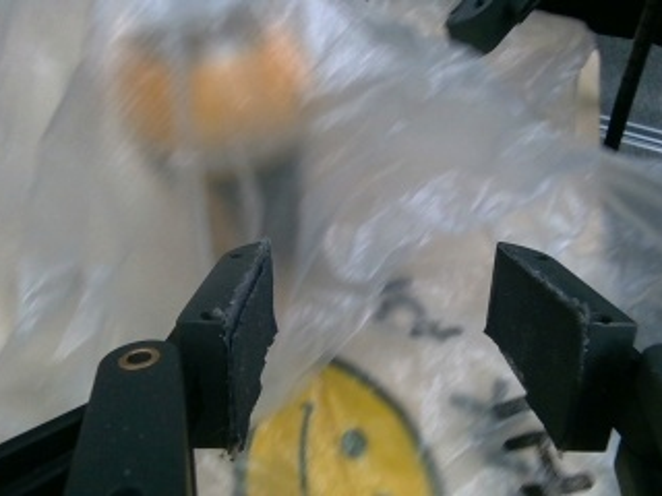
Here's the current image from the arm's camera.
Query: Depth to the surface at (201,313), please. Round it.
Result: The surface at (201,313) sits about 7 cm away.
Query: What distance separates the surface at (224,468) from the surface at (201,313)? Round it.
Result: That's roughly 14 cm.
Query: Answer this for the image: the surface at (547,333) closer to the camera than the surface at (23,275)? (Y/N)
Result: Y
